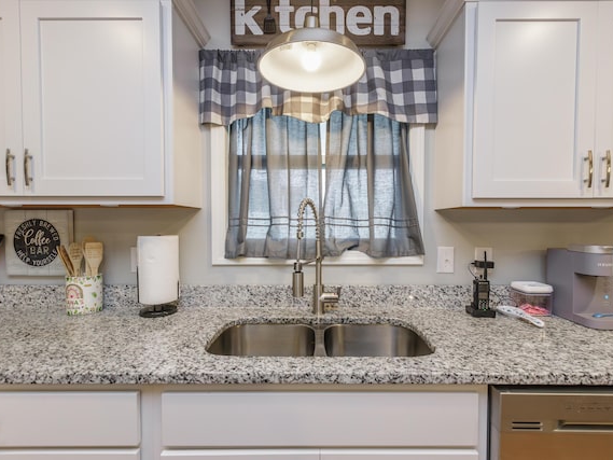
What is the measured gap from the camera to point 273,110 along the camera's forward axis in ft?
4.62

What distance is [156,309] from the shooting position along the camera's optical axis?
1.36m

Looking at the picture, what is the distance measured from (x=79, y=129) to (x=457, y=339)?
149cm

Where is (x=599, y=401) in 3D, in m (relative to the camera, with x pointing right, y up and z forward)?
(0.74, -0.43, 0.78)

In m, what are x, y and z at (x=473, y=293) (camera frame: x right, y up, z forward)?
(0.72, -0.27, 1.35)

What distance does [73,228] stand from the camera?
1483 millimetres

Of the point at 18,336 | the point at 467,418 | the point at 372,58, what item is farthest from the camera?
the point at 372,58

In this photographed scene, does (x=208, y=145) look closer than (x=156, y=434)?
No

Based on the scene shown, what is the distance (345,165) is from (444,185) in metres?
0.44

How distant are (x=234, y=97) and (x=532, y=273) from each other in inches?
62.2

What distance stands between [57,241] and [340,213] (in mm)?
1288

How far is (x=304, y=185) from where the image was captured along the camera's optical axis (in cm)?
147

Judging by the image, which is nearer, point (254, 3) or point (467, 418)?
point (467, 418)

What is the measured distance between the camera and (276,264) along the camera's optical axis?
4.85 ft

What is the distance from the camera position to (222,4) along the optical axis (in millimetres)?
1474

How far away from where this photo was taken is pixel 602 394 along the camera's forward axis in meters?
0.78

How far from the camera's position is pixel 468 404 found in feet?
2.75

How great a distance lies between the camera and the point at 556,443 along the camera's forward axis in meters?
0.80

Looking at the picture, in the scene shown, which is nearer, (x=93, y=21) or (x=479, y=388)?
(x=479, y=388)

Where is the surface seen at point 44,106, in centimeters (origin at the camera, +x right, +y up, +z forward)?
(-92, 43, 114)

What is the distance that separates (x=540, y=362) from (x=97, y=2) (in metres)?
1.81

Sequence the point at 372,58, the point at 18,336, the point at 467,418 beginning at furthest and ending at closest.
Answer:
1. the point at 372,58
2. the point at 18,336
3. the point at 467,418

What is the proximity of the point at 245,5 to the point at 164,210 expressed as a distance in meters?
1.00
